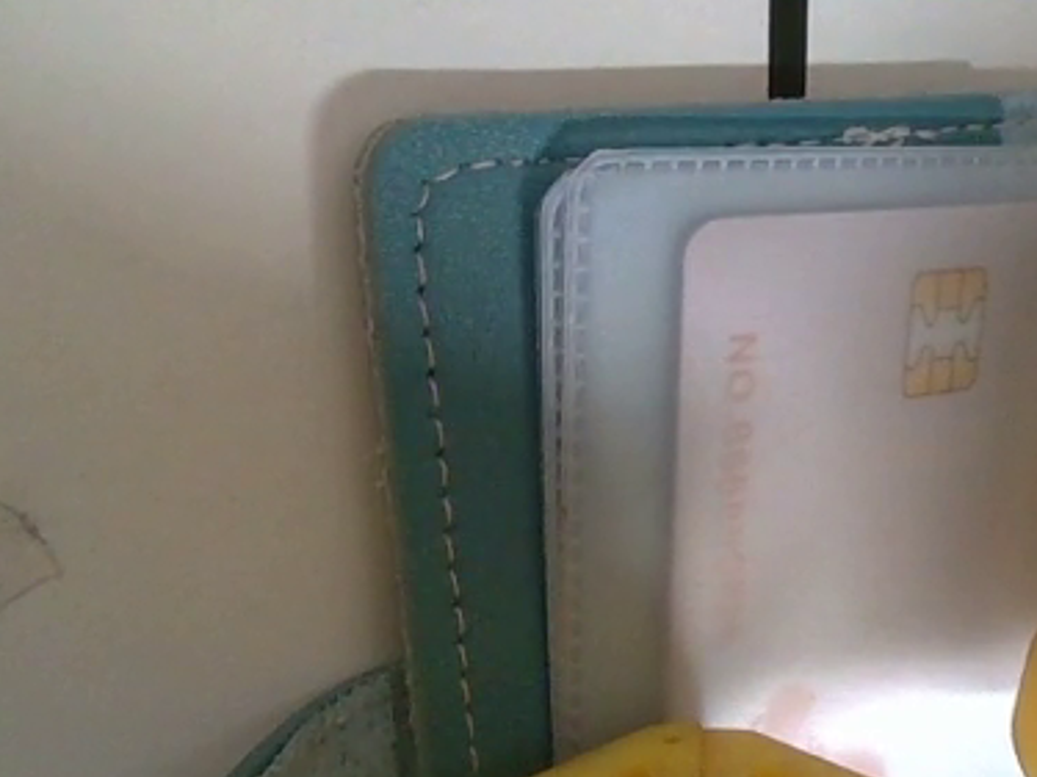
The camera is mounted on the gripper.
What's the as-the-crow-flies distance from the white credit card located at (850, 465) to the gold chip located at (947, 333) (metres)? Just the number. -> 0.015
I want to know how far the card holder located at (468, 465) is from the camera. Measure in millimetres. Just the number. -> 81
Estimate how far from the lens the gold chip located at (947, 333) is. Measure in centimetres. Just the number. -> 9.8
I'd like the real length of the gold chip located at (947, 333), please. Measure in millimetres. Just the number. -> 11
